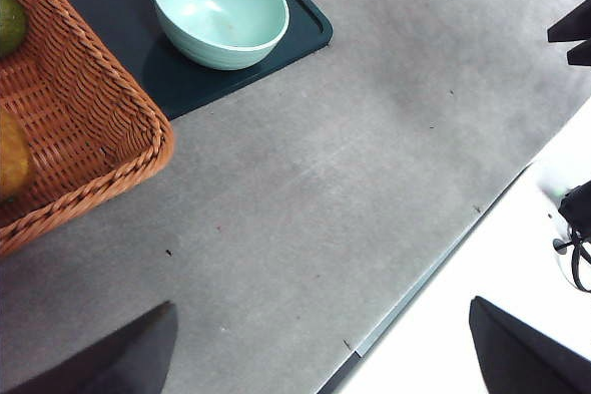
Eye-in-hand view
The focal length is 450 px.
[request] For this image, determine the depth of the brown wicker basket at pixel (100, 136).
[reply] ~13.9in
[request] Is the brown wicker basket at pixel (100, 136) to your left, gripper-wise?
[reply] yes
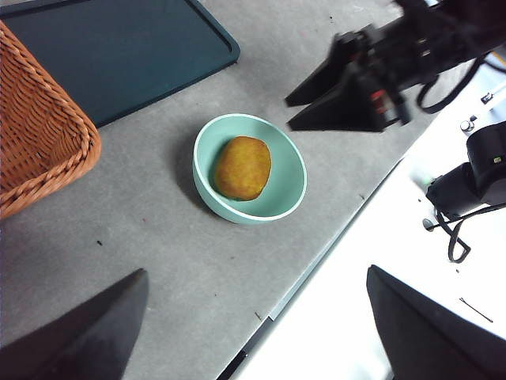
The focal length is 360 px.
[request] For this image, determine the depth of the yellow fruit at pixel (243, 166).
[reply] ~14.3in
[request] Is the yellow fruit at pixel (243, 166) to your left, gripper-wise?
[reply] yes
